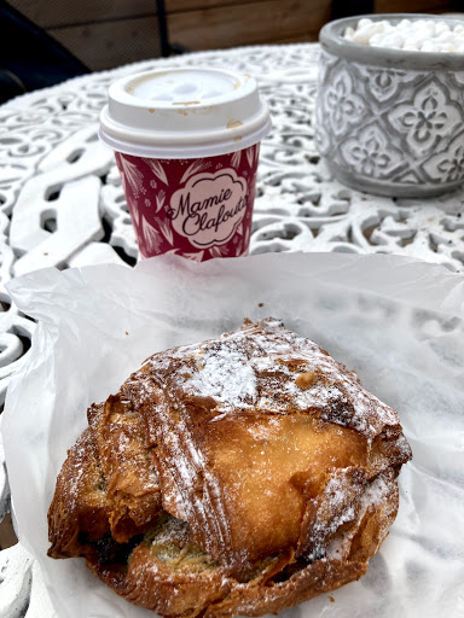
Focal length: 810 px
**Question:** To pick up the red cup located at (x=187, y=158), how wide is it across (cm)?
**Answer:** 6.8 centimetres

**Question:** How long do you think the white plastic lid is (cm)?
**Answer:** 7.8 centimetres

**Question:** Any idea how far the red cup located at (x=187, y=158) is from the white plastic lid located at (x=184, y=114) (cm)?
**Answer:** 2.0 centimetres

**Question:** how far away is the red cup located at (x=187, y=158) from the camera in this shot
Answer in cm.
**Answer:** 37.6 centimetres

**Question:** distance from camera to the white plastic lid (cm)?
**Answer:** 36.8 centimetres

